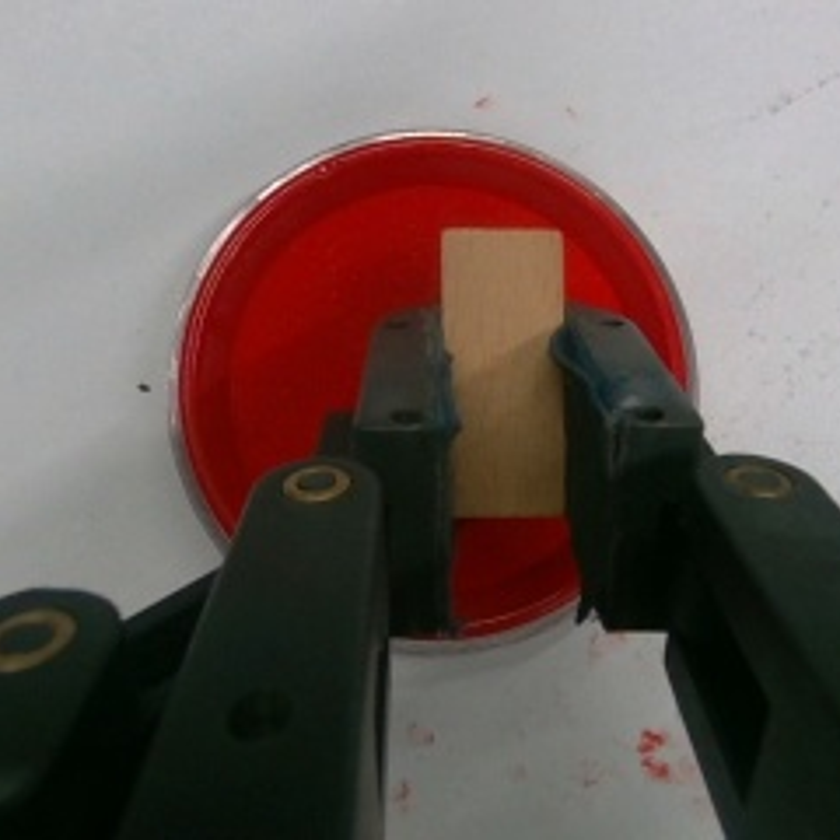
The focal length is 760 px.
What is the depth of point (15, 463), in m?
0.121
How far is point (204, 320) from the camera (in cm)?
10.9
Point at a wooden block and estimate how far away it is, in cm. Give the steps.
Location: (502, 264)
Opposite edges: (502, 232), (502, 516)
Size in the image = 516 - 232 = 284 px
Actual size ~ 3.7 cm
Depth = focal length * actual size / size in the image = 760 * 3.7 / 284 = 9.9 cm
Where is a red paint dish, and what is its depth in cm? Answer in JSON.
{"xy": [320, 260], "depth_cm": 11.4}
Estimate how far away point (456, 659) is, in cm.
12.3
